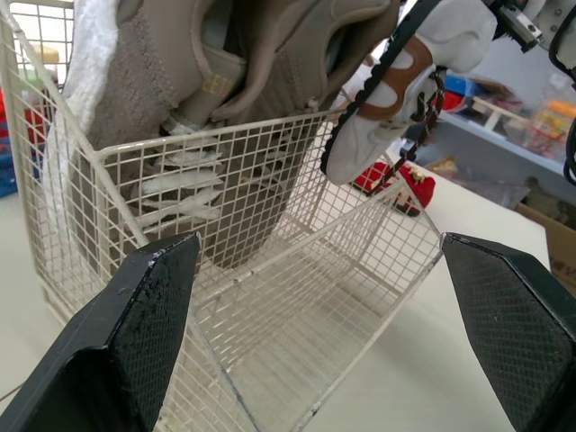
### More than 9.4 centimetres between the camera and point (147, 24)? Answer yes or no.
Yes

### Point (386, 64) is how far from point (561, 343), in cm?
Around 22.1 centimetres

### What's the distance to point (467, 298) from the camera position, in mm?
Around 89 millimetres

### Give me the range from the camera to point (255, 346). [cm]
Around 31.7 centimetres

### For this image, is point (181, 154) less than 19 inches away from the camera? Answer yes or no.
Yes

